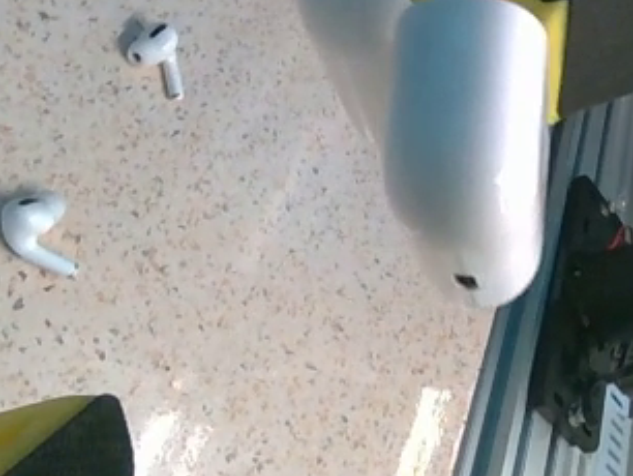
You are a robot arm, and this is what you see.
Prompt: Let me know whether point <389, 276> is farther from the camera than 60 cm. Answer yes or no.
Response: no

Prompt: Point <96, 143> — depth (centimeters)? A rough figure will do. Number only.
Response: 32

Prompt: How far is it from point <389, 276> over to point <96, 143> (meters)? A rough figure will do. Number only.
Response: 0.17

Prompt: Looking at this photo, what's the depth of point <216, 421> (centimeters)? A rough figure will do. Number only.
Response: 33

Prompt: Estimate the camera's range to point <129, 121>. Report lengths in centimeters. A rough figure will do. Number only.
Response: 33

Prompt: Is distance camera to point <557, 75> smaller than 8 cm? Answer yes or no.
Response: no

